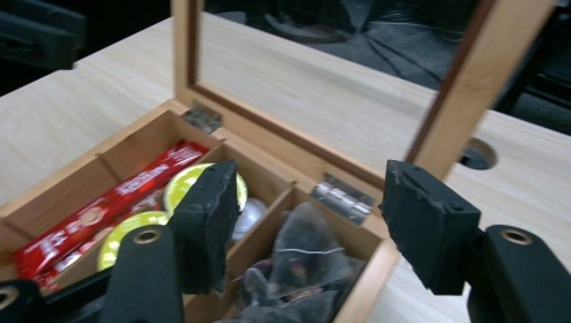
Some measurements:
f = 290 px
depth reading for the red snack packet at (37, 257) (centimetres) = 19.3
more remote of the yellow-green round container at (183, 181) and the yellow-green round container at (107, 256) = yellow-green round container at (183, 181)
